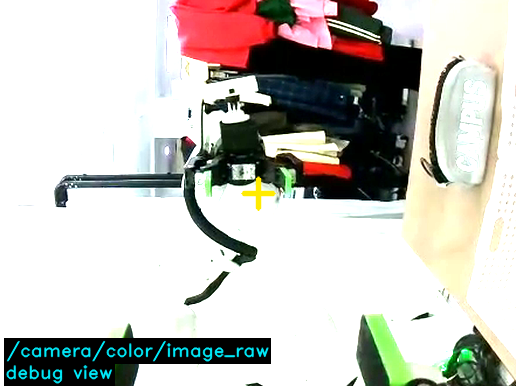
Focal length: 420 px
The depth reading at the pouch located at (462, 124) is sixty-four centimetres.
